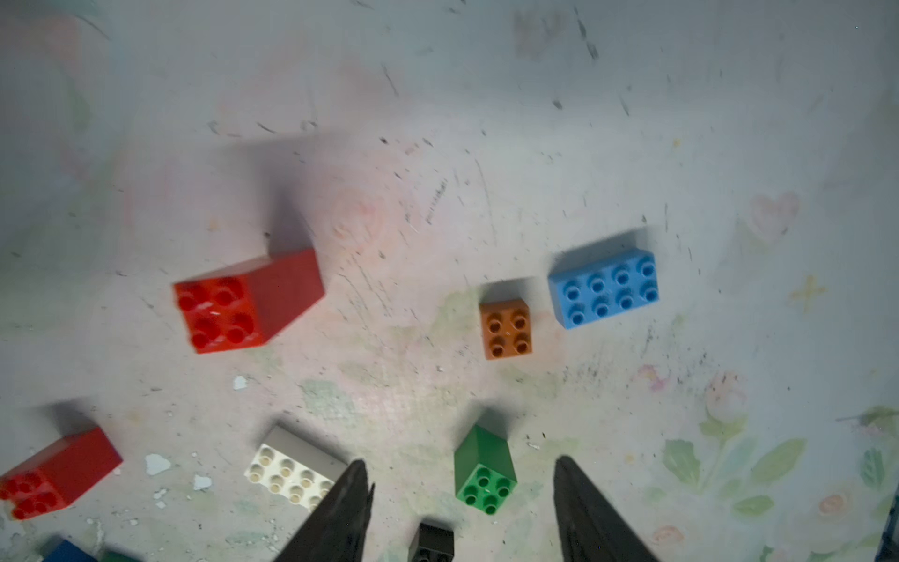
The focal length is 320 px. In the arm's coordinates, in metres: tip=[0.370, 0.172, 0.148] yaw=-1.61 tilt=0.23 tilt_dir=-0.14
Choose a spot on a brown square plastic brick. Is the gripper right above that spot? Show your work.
Brown square plastic brick: at (505, 328)
Where the gripper would land: (451, 316)
Error right in the picture ~ 0.036 m
Error up in the picture ~ -0.002 m
Picture right, in the arm's axes = (cos(yaw), sin(yaw)) = (cos(-1.61), sin(-1.61)) = (-0.039, -0.999)
Picture up, in the arm's axes = (-sin(yaw), cos(yaw)) = (0.999, -0.039)
Move = error right * picture right + error up * picture up = 0.036 * (-0.039, -0.999) + (-0.002) * (0.999, -0.039) = (-0.003, -0.036) m
Goal = tip + move = (0.370, 0.172) + (-0.003, -0.036) = (0.367, 0.136) m
Distance to move = sqrt((-0.003)**2 + (-0.036)**2) = 0.036 m
Lined up (within 0.02 m)? 0.036 >= 0.02, so no
